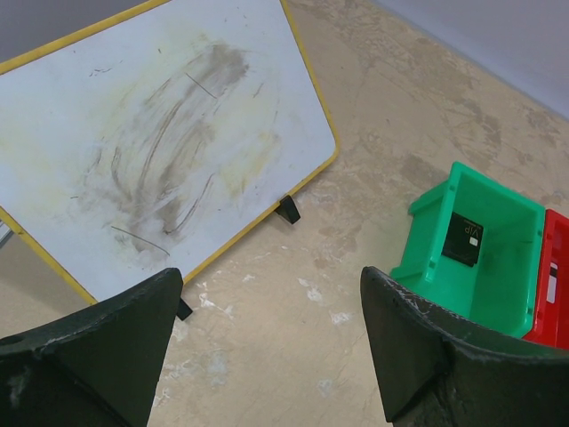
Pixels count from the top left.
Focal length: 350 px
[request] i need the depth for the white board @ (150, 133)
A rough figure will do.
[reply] 28 cm.
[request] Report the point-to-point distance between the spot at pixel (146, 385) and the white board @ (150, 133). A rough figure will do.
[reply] 22 cm.
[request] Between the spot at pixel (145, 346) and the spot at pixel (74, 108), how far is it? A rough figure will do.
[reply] 21 cm.
